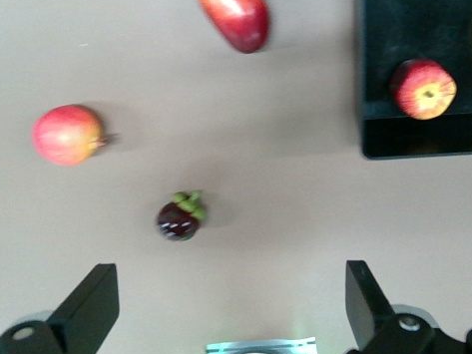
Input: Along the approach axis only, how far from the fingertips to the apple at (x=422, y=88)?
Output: 27.8 cm or so.
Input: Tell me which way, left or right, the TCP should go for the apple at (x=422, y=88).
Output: The apple at (x=422, y=88)? right.
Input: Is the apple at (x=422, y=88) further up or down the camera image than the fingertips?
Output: The apple at (x=422, y=88) is further up in the camera image.
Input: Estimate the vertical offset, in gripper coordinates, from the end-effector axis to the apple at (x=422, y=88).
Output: Shift 8.0 cm up.
